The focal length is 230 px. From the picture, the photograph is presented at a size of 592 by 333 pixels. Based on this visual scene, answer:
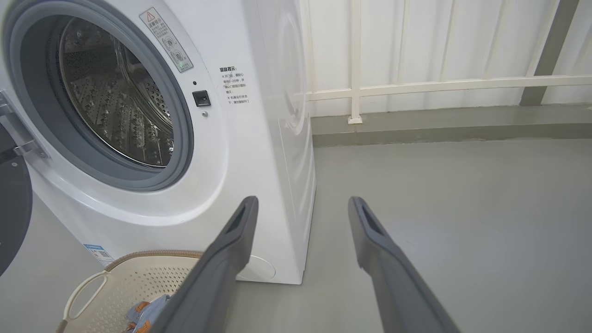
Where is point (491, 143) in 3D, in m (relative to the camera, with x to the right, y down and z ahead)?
(0.825, -0.091, 0.937)

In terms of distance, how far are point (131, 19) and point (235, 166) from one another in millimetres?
231

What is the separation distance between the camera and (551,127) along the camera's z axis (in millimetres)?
892

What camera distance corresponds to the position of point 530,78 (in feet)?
2.981

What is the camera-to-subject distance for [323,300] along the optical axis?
504mm

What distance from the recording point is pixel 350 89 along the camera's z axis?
1.051 m

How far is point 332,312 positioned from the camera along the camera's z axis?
18.94 inches

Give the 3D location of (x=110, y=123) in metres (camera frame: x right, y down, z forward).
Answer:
(-0.433, -0.100, 0.537)

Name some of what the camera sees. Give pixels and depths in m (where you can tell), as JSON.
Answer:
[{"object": "blue fox-print clothes", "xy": [144, 310]}, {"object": "low kerb", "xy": [439, 125], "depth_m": 1.018}, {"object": "white railing", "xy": [416, 85], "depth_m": 1.005}, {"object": "white washing machine", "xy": [259, 152], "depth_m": 0.337}, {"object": "cream basket", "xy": [134, 277], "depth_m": 0.537}]

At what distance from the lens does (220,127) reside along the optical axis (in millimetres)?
343

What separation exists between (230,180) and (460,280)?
536 millimetres

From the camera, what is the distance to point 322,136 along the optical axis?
1109mm

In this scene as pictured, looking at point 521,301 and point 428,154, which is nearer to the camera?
point 521,301

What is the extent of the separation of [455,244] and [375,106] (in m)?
0.791

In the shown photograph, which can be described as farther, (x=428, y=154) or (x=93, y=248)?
(x=428, y=154)

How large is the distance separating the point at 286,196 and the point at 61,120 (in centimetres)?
45.8

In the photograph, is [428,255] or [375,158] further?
[375,158]

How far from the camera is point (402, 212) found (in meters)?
0.692
